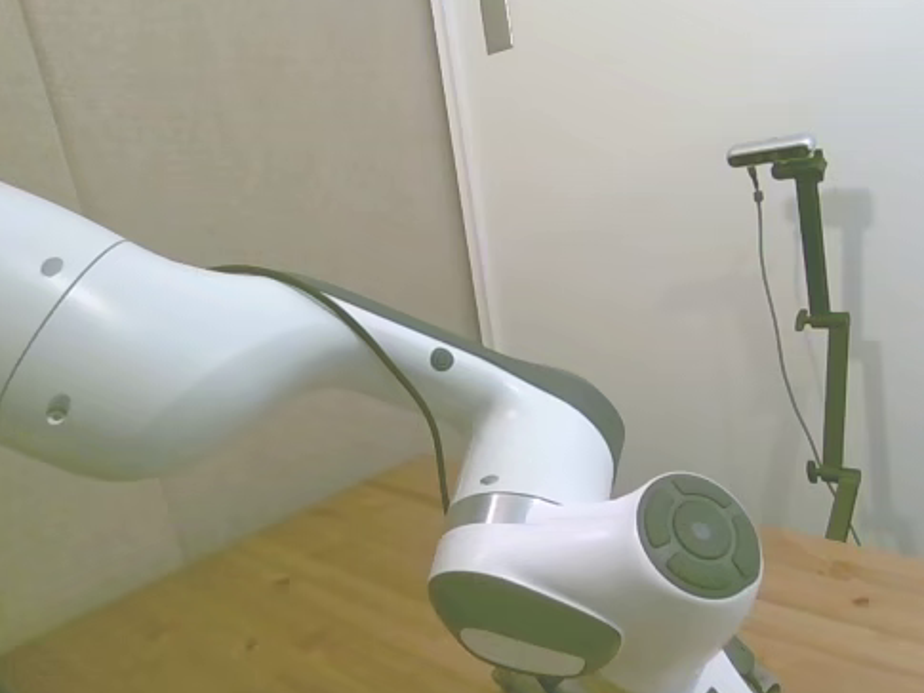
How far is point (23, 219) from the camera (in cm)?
32.0
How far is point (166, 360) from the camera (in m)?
0.325
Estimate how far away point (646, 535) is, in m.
0.370
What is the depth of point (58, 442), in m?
0.320
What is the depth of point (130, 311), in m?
0.322
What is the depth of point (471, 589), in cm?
39.0
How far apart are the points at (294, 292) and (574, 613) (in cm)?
22.3
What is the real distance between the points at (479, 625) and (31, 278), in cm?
26.0
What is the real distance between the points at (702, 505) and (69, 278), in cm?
31.1
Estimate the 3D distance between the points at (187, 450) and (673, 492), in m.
0.237
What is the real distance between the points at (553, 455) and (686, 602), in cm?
11.2
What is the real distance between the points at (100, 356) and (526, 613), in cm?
23.1
